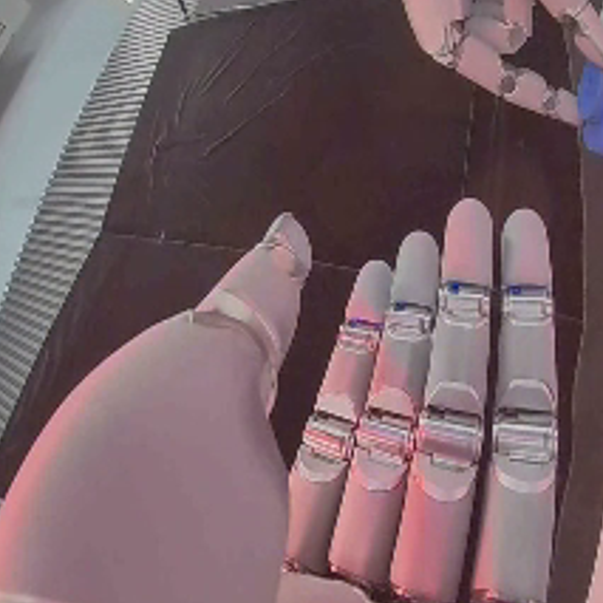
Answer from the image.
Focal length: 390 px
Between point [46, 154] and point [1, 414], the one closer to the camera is point [1, 414].
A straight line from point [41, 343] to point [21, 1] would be 196.0 centimeters long.
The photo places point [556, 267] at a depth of 69.5 centimeters.
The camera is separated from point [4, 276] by 134.2 centimeters.
